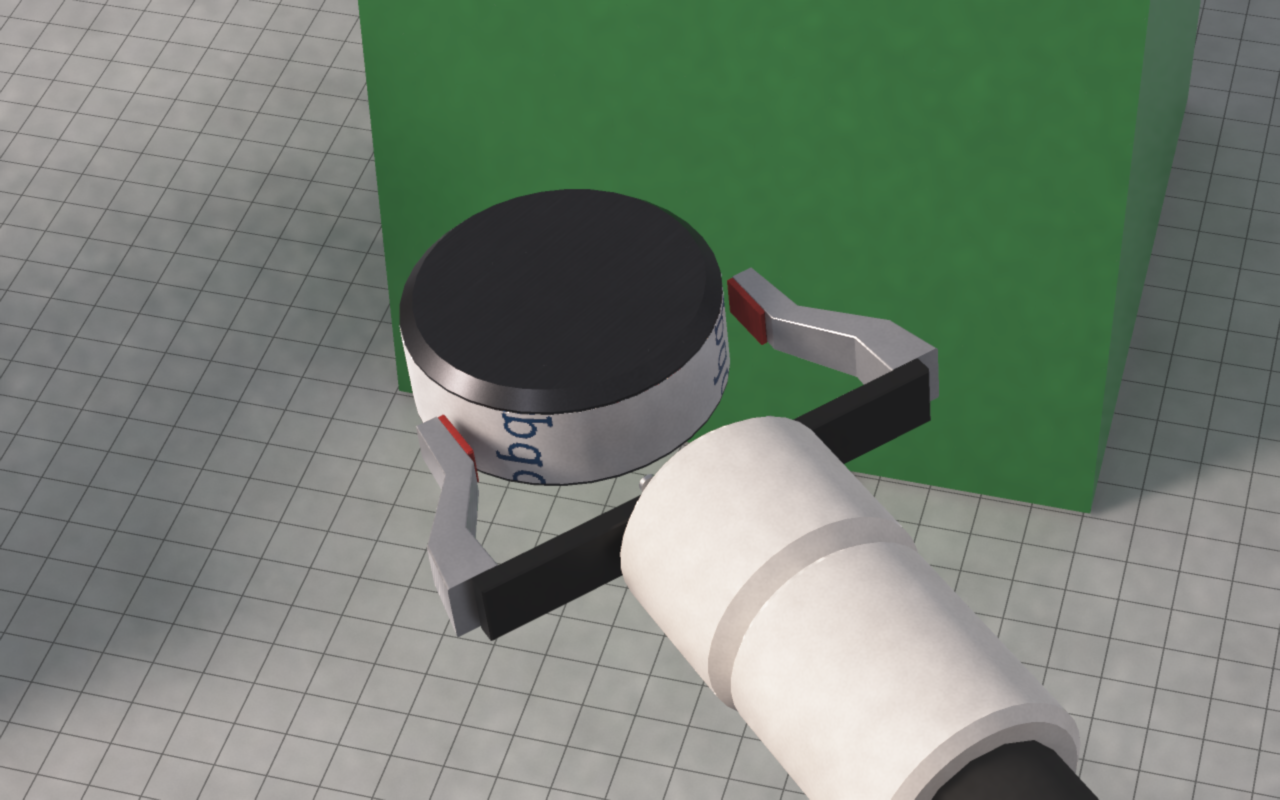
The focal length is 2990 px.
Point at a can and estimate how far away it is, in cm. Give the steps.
Position in the image: (567, 335)
Opposite edges: (405, 353), (725, 321)
Apparent span = √((725 − 405)² + (353 − 321)²) = 322 px
Actual span ≈ 8.3 cm
Distance = focal length × actual span ÷ apparent span = 2990 × 8.3 ÷ 322 = 77.1 cm
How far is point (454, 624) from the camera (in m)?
0.73
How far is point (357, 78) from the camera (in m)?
2.13
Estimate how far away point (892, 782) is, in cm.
65.1
